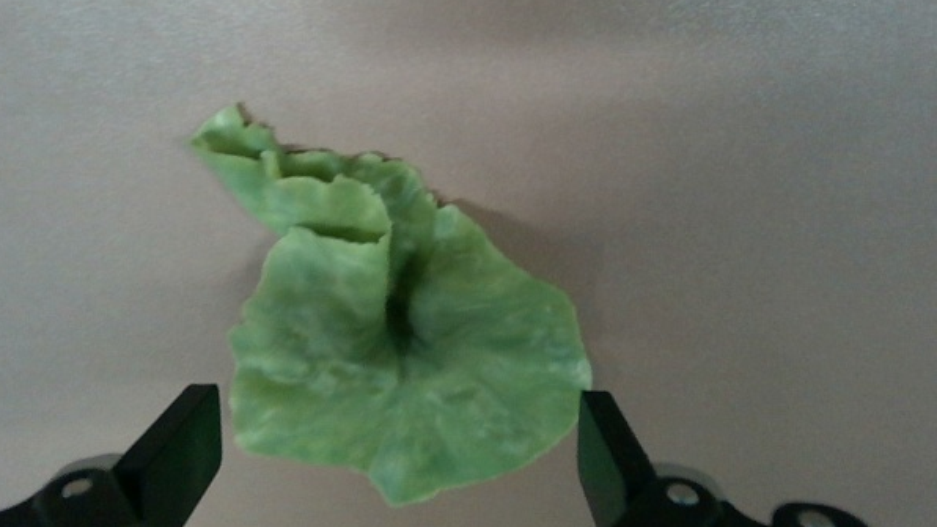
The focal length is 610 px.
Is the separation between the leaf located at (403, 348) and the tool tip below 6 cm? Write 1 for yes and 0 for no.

1

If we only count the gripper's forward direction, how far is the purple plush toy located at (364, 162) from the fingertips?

Not visible

